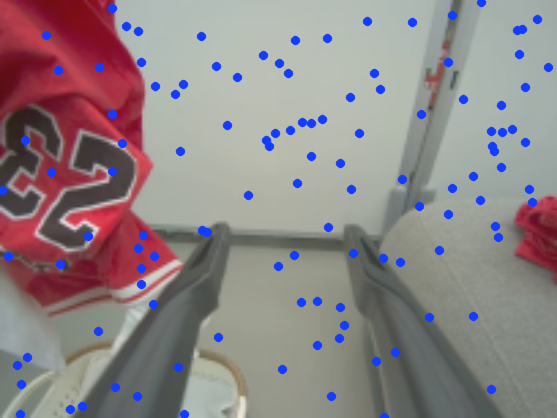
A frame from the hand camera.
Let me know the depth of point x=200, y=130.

Roughly 72.1 centimetres from the viewpoint.

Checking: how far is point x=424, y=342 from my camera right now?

The depth is 6.1 centimetres.

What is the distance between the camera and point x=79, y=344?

Point x=79, y=344 sits about 61.6 centimetres away.

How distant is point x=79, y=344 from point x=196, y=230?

41.1 centimetres or so.

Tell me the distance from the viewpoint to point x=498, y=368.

That's 22.8 centimetres.

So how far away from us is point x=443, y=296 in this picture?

Point x=443, y=296 sits about 31.4 centimetres away.

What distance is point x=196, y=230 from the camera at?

Around 87.7 centimetres.

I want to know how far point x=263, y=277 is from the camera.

Around 79.7 centimetres.

